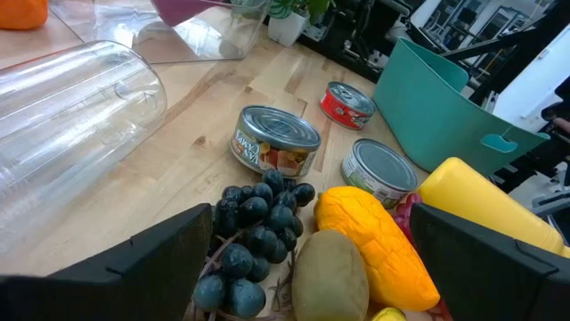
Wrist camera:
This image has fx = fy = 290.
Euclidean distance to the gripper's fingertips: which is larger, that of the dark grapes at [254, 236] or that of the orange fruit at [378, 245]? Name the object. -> The orange fruit.
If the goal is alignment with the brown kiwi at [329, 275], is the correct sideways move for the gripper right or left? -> Right.
